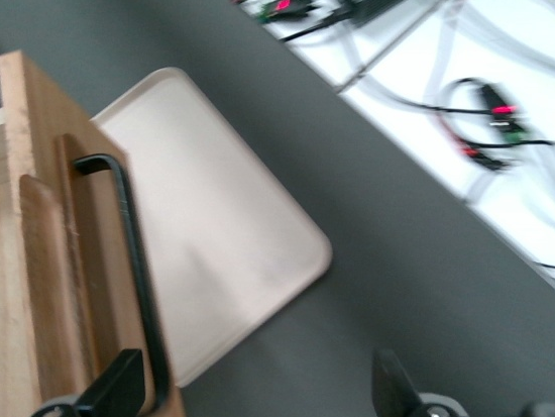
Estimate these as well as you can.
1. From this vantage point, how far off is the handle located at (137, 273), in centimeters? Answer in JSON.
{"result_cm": 18.3}
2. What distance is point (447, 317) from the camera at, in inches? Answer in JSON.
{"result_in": 17.7}
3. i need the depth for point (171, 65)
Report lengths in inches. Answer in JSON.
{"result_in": 23.2}
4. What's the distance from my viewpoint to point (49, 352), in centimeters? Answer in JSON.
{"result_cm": 14.8}
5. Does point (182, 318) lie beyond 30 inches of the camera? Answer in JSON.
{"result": false}
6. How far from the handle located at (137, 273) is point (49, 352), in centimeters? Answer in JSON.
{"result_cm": 4.9}
